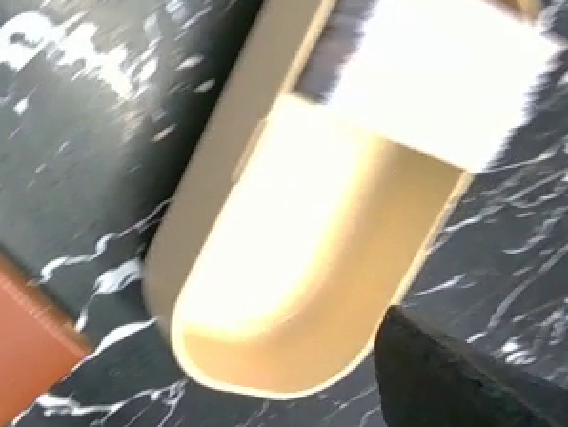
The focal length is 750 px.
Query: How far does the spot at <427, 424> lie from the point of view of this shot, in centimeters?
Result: 12.4 centimeters
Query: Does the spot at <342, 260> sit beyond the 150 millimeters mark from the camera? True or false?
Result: true
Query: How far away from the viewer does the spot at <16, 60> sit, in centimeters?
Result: 24.8 centimeters
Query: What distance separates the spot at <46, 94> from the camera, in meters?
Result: 0.258 meters
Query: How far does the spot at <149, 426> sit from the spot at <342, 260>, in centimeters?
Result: 11.9 centimeters
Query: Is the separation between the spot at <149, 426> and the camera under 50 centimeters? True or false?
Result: true
